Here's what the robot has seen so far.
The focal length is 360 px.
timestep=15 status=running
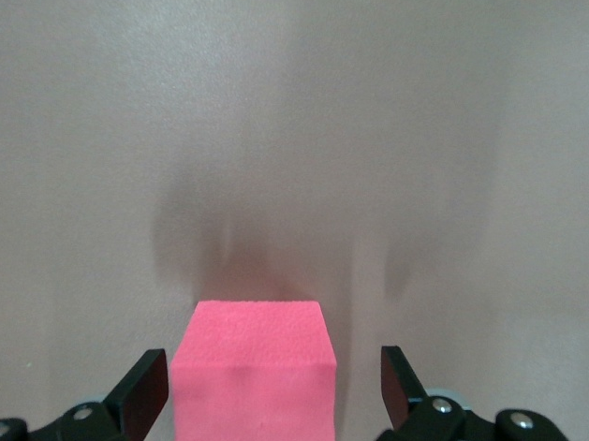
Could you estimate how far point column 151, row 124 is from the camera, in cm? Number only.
16.5
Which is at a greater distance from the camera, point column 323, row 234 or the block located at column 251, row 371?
point column 323, row 234
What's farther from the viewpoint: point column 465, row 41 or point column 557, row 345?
point column 557, row 345
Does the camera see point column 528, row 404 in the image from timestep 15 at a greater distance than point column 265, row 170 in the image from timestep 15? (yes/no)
yes
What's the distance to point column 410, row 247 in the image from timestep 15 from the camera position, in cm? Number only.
18.5
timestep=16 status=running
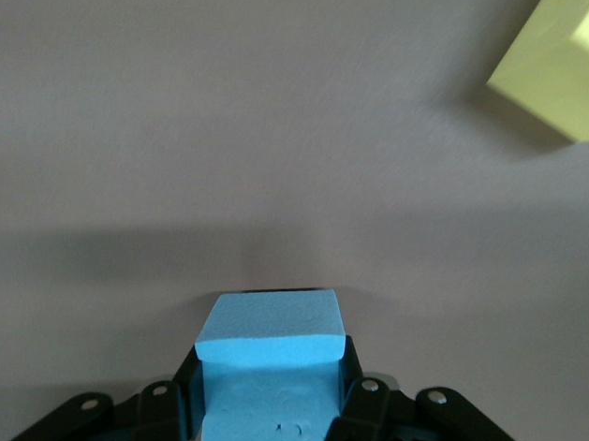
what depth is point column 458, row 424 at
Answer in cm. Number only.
9.3
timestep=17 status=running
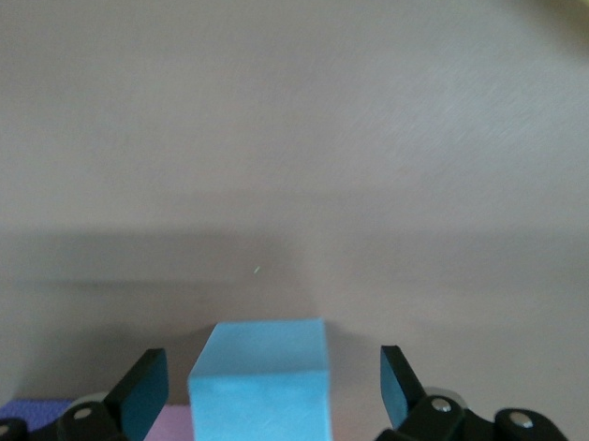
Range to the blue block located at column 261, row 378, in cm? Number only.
13.7
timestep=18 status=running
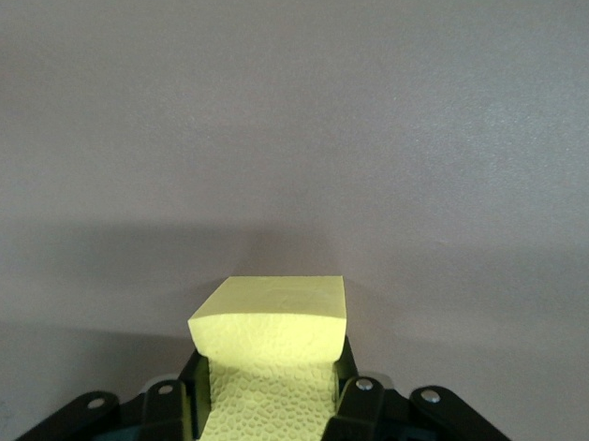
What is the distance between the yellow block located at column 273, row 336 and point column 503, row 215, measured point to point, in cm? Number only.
13.2
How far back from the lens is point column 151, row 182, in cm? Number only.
19.6
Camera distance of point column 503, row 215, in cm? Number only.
18.0
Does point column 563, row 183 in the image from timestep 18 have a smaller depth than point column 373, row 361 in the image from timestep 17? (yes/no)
yes
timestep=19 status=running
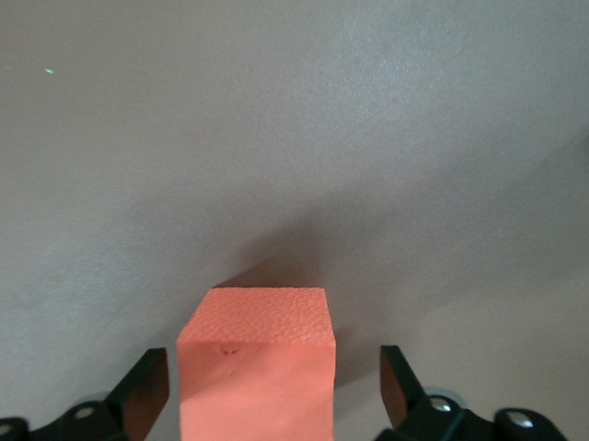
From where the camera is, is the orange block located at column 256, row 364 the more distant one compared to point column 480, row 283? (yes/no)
no
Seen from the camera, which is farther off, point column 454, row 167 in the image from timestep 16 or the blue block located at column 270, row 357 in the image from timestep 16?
point column 454, row 167 in the image from timestep 16
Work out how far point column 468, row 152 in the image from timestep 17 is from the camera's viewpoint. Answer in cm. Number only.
19.2
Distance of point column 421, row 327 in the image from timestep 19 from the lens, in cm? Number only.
19.2
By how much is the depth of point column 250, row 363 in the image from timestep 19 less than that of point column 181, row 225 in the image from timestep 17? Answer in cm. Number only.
6.8
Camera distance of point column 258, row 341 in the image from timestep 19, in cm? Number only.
13.2
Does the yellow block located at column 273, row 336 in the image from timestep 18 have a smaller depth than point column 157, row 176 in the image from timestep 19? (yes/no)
yes
